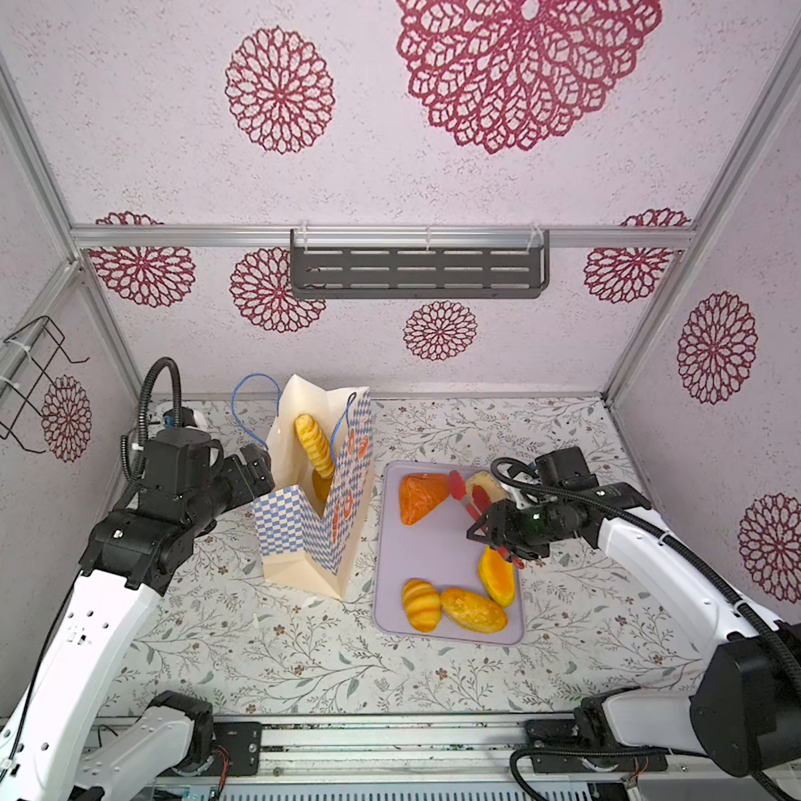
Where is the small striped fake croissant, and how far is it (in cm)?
(422, 602), 86.6 cm
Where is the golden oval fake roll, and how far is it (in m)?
(471, 611), 0.843 m
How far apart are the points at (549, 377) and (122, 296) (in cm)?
101.8
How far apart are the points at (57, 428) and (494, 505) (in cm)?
80.9
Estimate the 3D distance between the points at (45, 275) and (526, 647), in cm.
108.5
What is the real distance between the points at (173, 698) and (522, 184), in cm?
100.3
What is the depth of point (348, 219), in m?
0.942
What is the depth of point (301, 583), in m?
0.903
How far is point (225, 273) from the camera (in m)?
1.021
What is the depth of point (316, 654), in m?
0.851
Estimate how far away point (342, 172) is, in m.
0.871
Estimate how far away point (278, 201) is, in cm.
91.5
